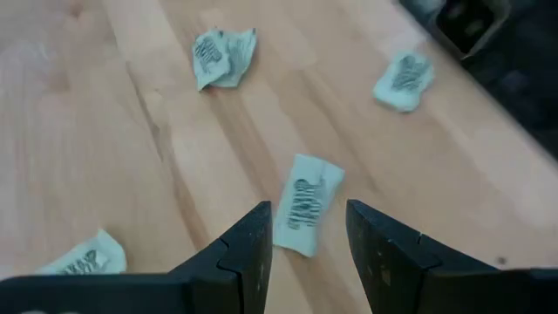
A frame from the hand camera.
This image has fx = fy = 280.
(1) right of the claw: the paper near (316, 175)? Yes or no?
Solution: Yes.
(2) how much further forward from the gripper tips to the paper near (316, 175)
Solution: 7.7 cm.
